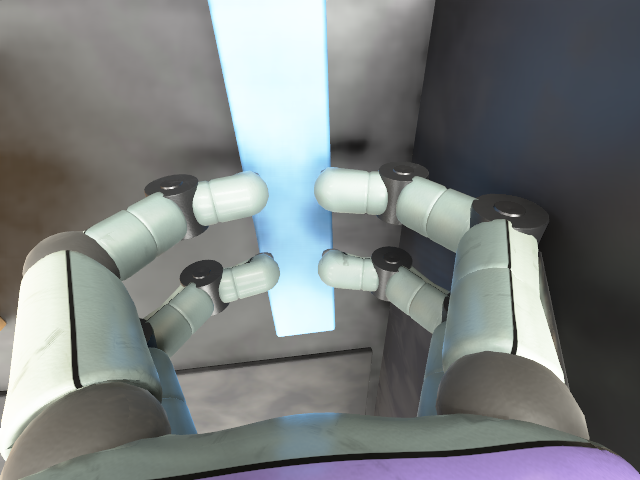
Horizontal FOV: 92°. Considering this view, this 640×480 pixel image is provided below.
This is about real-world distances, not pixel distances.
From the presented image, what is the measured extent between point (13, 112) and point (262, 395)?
0.249m

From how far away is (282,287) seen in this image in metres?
0.159

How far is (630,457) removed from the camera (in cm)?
6.3

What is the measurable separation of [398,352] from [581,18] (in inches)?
7.75

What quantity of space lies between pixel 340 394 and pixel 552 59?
0.930 feet

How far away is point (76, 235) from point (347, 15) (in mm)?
123

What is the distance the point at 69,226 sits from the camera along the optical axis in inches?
6.45

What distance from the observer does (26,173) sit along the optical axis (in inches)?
5.73

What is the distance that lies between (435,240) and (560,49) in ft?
0.172

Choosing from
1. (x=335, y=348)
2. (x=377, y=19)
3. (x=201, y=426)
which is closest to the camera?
(x=377, y=19)

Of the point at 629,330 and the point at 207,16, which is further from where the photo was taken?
the point at 207,16

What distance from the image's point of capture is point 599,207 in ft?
0.213

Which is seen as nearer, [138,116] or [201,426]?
[138,116]

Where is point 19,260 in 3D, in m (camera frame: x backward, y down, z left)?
(-0.172, 0.011, 0.167)

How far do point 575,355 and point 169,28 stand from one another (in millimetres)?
168

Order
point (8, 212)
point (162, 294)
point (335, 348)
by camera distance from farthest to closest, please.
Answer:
point (335, 348) → point (162, 294) → point (8, 212)

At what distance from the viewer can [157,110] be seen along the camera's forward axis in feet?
0.448

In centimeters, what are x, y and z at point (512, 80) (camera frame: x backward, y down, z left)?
(-8.6, -4.4, -5.3)

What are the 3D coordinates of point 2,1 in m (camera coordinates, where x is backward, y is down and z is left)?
(-0.110, -0.085, 0.113)

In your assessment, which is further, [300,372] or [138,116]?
[300,372]

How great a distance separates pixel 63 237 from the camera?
0.242 feet

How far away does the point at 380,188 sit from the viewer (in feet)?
0.325

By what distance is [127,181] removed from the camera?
15.3 centimetres
